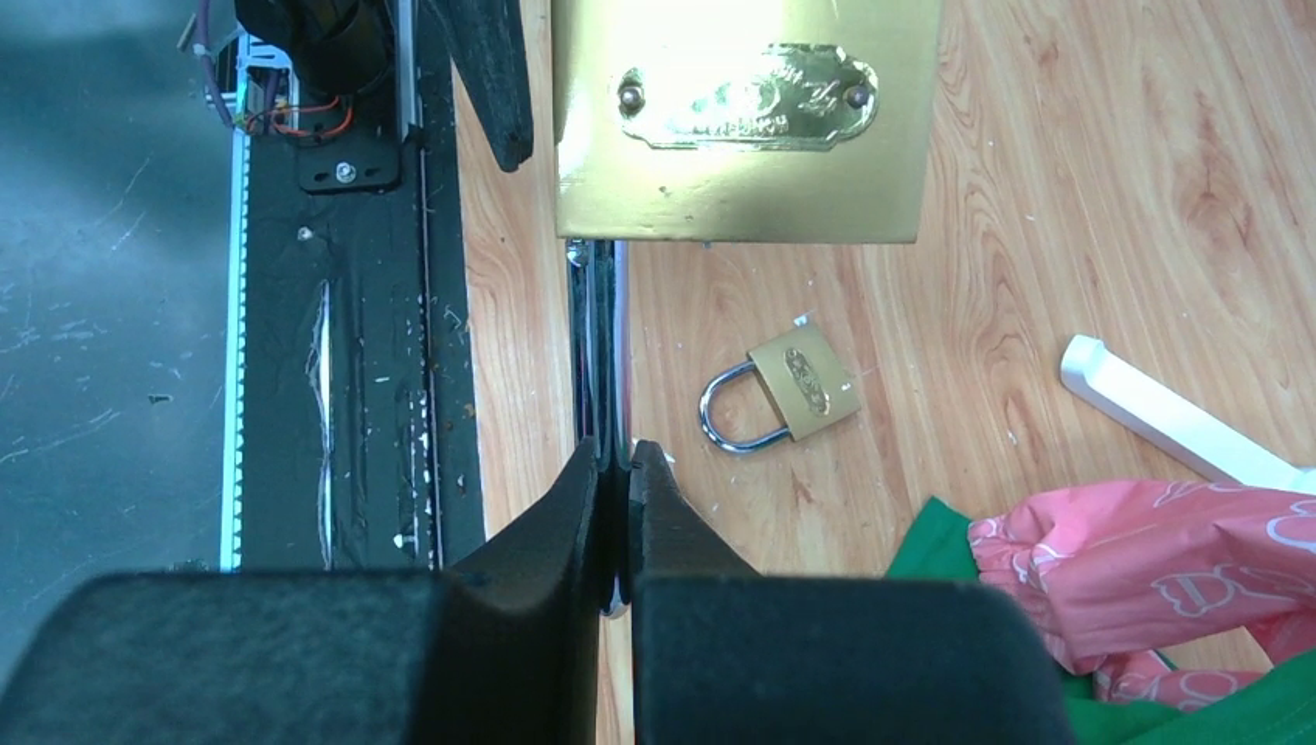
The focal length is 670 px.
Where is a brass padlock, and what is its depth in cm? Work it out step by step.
Pixel: (806, 381)
Opposite edges: (704, 431), (840, 362)
Size in pixels = sqrt((840 - 704)**2 + (431 - 362)**2) = 153 px
Real size ~ 9.9 cm
Depth = focal length * real size / size in pixels = 670 * 9.9 / 153 = 43.4 cm
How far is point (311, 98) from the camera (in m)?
0.475
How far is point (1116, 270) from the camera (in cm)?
47.6
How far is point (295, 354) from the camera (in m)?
0.437
